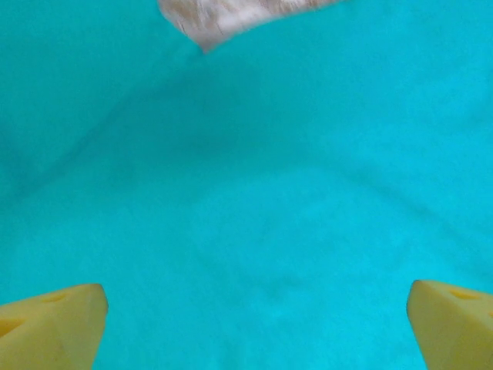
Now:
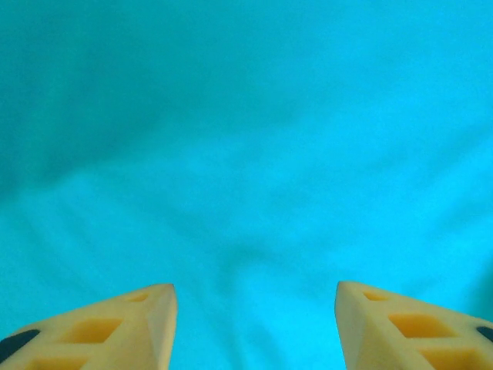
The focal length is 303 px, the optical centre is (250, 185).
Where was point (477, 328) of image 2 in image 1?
on the gripper
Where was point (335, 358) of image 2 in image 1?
[274, 354]
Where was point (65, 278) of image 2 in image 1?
[11, 282]
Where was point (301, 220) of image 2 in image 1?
[208, 214]
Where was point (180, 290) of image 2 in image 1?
[107, 288]
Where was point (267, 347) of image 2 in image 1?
[197, 341]
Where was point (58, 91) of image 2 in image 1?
out of view
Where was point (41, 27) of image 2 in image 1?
out of view
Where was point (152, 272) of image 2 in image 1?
[81, 272]
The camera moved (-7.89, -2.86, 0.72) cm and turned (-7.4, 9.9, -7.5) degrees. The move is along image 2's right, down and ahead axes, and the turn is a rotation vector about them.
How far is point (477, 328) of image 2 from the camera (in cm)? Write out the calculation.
Match in image 1: it moves with the camera, so can't triangulate
Depth: about 6.1 cm
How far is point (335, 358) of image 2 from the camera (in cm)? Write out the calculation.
Match in image 1: (274, 354)
Lens distortion: small
Without the rotation = (274, 354) rotated by (7.4, -9.9, 7.5) degrees = (203, 305)
Disparity in x = 203 - 335 = -132 px
Pixels from centre = 203 - 250 = -47 px
Depth = (focal length * move right - pixels from centre * move ahead) / disparity = (303 * (-7.89) - (-47) * 0.72) / (-132) = (-2390.67 - (-33.84)) / (-132) = -2356.83 / (-132) = 17.9 cm
